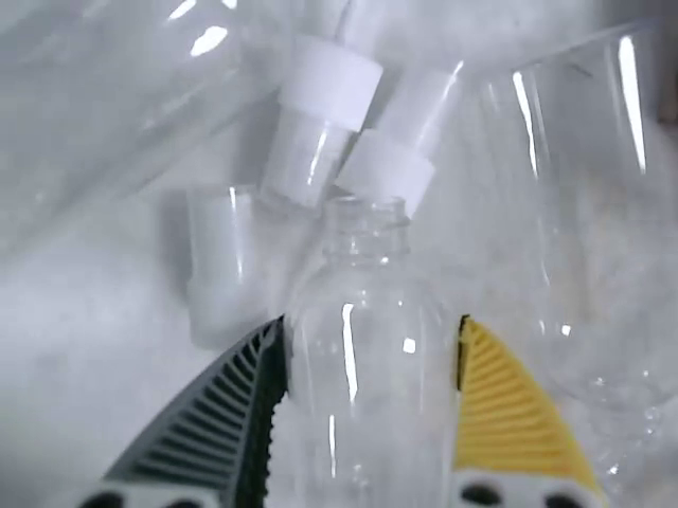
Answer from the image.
how far is it the spot at pixel (19, 312) to the spot at pixel (503, 224)
(Unit: m) Round it. Digits only. -> 0.15
Distance of the spot at pixel (19, 312) from camera < 0.3 m? (yes/no) -> yes
What's the depth to the spot at pixel (623, 307)? (Unit: m) Round it. Digits only. -> 0.17
What's the z-distance of the spot at pixel (662, 189) from the camera? (Unit: m) Round it. Digits only. -> 0.16
The spot at pixel (637, 463) is it farther from camera than the spot at pixel (54, 153)? (yes/no) -> yes
From the camera, how far is the spot at pixel (124, 393)? (Unit: m) Round it. Digits only. -> 0.15
Please report the distance between the lens and the spot at pixel (503, 224). (Unit: m) Round it. Digits only. -> 0.16
